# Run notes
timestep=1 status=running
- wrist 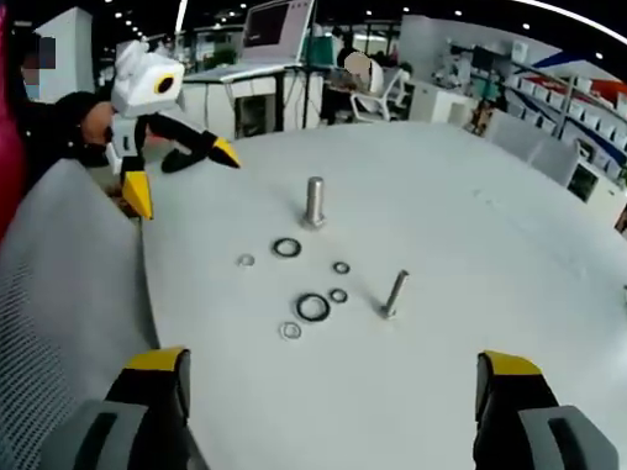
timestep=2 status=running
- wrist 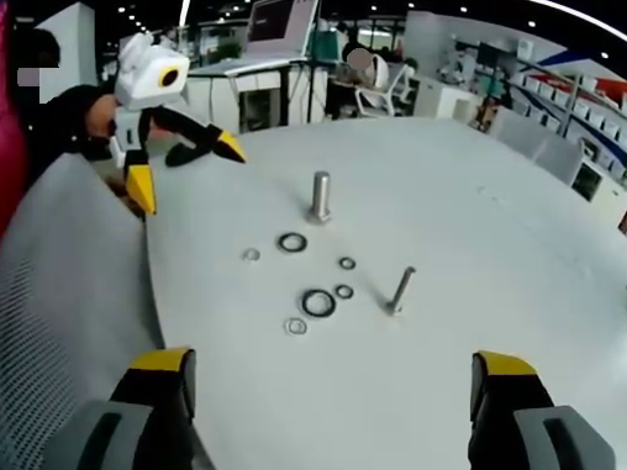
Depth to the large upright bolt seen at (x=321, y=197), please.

approximately 31.6cm

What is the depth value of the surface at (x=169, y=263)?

approximately 27.1cm

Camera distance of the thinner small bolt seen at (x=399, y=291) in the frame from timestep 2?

approximately 21.9cm

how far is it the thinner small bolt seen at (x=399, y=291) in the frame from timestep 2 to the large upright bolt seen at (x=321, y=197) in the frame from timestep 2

approximately 15.1cm

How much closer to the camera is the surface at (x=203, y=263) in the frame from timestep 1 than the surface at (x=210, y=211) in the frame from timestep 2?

6.6cm

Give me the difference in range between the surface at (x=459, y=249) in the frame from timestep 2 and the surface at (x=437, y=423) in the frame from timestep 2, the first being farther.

approximately 16.0cm

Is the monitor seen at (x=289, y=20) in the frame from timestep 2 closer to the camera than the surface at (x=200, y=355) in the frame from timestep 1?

nope

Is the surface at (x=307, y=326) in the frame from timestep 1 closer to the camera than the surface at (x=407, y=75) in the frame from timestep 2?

yep

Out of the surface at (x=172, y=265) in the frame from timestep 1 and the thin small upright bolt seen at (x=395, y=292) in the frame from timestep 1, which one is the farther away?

the surface at (x=172, y=265) in the frame from timestep 1

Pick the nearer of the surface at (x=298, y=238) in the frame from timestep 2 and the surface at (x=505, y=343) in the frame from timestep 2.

the surface at (x=505, y=343) in the frame from timestep 2

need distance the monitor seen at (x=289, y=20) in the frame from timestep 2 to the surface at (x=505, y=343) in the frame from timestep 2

approximately 89.0cm

